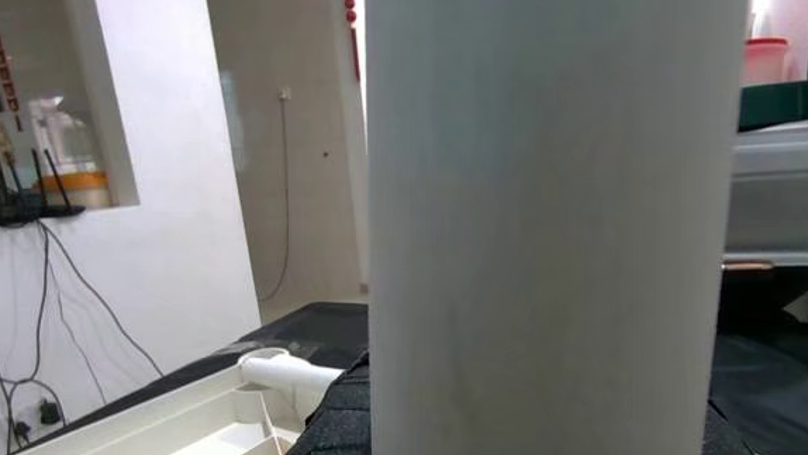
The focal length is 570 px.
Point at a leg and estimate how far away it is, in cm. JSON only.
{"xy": [552, 297], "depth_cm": 5.2}
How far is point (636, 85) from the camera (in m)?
0.050
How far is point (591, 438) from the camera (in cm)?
5.3
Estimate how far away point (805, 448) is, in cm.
40.6
